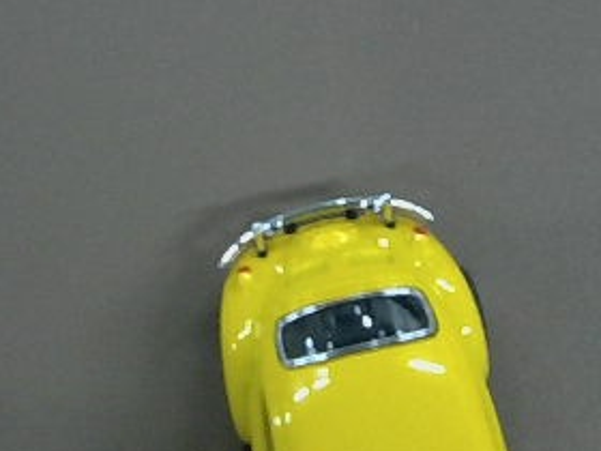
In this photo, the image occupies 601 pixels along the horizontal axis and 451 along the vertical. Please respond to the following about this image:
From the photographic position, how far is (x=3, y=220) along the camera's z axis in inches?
7.90

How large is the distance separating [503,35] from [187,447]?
0.348 ft

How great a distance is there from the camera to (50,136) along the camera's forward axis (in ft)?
0.666

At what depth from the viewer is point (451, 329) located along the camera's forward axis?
0.171m

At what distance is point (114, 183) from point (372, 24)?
63 millimetres

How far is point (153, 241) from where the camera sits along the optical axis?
20.1cm

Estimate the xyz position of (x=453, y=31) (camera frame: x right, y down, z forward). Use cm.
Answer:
(3.3, -4.1, 20.8)

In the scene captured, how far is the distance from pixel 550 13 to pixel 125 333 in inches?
4.36

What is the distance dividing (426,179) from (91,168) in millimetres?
69

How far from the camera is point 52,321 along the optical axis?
199 millimetres

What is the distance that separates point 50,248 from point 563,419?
0.107 meters

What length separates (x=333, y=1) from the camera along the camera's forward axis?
0.683ft

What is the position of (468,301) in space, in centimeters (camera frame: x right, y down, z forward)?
(3.0, 1.3, 17.7)

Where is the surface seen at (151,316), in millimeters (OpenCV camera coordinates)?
(-30, 18, 199)

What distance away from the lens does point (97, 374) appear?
198 mm

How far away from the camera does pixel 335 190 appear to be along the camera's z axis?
20.3 centimetres

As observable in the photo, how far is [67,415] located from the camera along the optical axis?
0.645ft

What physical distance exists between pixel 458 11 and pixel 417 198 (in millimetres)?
42
